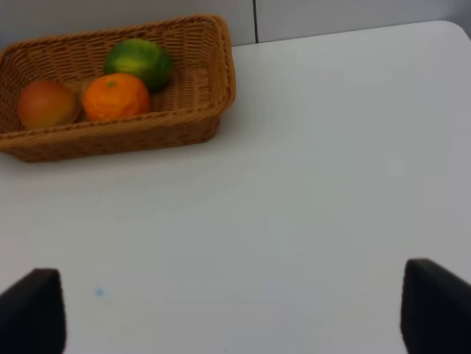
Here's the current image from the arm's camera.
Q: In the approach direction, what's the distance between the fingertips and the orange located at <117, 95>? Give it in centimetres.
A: 41.1
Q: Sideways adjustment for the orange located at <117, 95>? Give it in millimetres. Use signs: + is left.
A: 110
